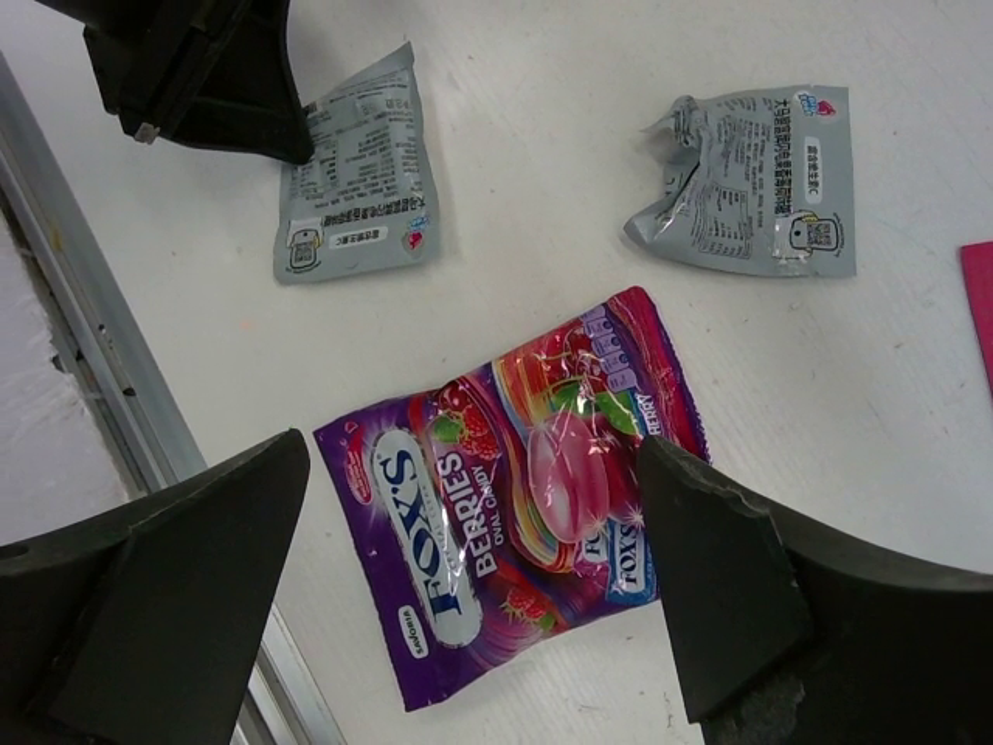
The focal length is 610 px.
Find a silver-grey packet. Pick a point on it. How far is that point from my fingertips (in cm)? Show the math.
Where the fingertips would meet: at (471, 449), depth ≈ 14.9 cm
Silver-grey packet: at (357, 208), depth ≈ 30.1 cm
Forward = object depth − fingertip depth = 30.1 − 14.9 = 15.2 cm
Right of the fingertips ≈ -6.3 cm
Down from the fingertips ≈ -10.2 cm
Distance = √(forward² + right² + down²) = √(15.2² + (-6.3)² + (-10.2)²) = 19.4 cm
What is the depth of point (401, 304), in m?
0.302
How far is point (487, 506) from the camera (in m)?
0.259
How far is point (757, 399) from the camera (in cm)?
27.4
